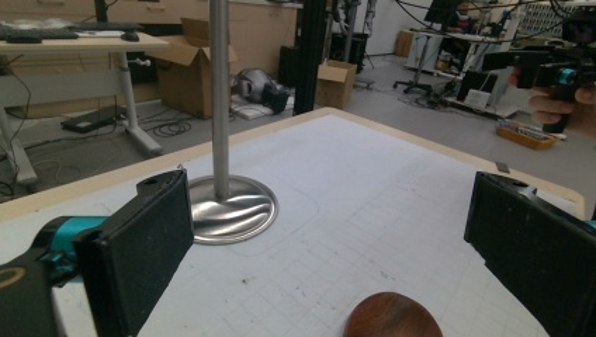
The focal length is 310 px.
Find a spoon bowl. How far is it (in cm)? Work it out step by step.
Position in the image: (390, 319)
Opposite edges: (349, 314), (430, 314)
Apparent size = 430 − 349 = 81 px
True size ≈ 7.2 cm
Depth = focal length × true size ÷ apparent size = 310 × 7.2 ÷ 81 = 27.6 cm
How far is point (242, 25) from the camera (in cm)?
281.3
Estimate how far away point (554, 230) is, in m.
0.063
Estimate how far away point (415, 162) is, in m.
0.573
